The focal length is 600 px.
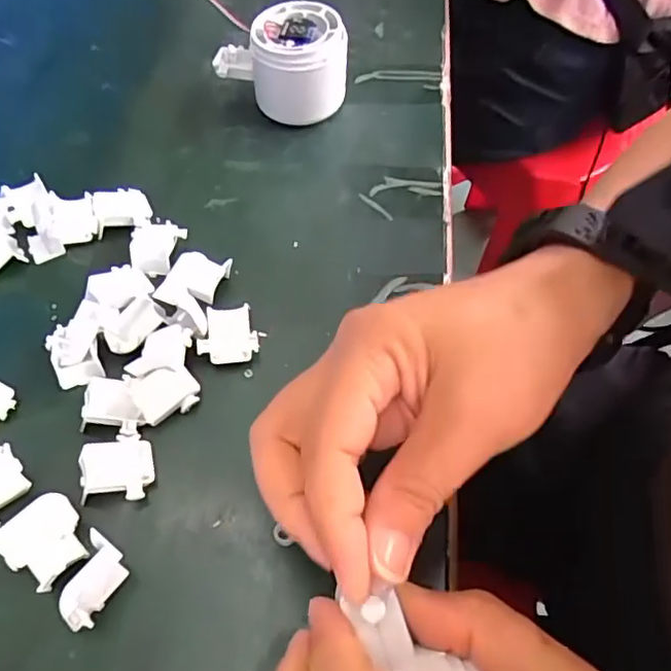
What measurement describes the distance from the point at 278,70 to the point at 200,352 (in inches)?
7.07

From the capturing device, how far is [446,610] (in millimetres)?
188

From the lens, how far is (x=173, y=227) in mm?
332

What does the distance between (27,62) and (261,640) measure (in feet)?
1.406

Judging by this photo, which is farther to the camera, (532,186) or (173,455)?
(532,186)

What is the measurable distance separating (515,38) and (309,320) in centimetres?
52.8

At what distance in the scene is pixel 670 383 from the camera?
1.327 feet

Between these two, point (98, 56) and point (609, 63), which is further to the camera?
point (609, 63)

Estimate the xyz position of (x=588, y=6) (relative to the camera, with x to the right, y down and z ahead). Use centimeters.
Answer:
(26.5, -35.0, 67.5)

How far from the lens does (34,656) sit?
0.223 m

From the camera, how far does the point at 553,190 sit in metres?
0.813

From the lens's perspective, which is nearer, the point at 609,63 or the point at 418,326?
the point at 418,326

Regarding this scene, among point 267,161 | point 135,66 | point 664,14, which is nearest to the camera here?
point 267,161

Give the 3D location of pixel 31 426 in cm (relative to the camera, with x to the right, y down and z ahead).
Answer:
(-14.6, 4.3, 27.4)

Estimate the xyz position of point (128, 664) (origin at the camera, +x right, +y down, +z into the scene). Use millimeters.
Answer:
(-81, 127, 224)

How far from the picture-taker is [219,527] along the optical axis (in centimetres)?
25.4

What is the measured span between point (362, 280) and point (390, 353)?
0.443 ft

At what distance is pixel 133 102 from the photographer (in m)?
0.407

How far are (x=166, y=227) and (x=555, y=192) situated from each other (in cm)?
62.4

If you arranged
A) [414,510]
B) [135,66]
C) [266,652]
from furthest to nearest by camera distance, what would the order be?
[135,66] → [266,652] → [414,510]

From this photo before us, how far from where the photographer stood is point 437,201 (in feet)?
1.175

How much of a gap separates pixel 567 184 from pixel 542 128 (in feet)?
0.276

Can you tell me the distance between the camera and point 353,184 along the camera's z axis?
0.366m
